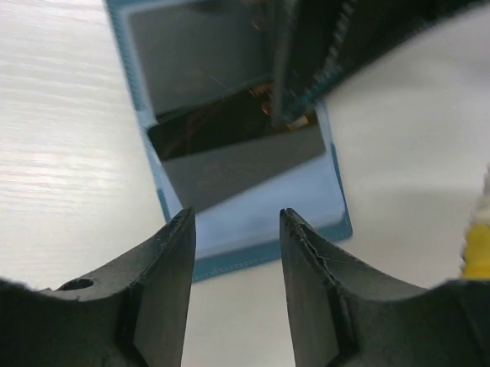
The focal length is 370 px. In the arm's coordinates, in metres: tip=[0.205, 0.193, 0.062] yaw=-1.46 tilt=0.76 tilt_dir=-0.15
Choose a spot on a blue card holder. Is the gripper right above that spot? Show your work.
Blue card holder: pixel (189, 3)
Where the gripper would land: (217, 192)
Gap right in the picture ~ -0.013 m
Gap up in the picture ~ 0.094 m
Picture right, in the arm's axes = (cos(yaw), sin(yaw)) = (cos(-1.46), sin(-1.46)) = (0.111, -0.994)
Picture up, in the arm's axes = (-sin(yaw), cos(yaw)) = (0.994, 0.111)
Move = gap right * picture right + gap up * picture up = -0.013 * (0.111, -0.994) + 0.094 * (0.994, 0.111) = (0.092, 0.023) m
Target = tip + move = (0.205, 0.193) + (0.092, 0.023) = (0.297, 0.216) m
Length of the move = sqrt(0.092**2 + 0.023**2) = 0.095 m
Lined up (within 0.02 m)? 0.095 >= 0.02, so no
